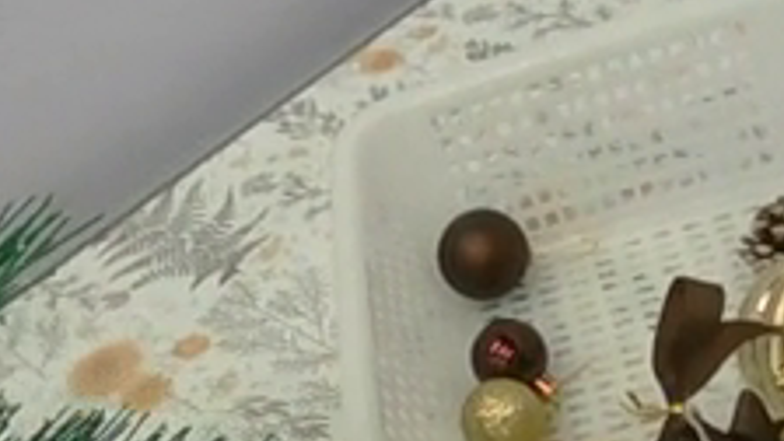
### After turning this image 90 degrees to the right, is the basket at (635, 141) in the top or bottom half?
bottom

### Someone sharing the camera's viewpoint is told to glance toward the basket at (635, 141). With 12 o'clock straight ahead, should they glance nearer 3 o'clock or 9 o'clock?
3 o'clock

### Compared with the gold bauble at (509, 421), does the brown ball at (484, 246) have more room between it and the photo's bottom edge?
yes

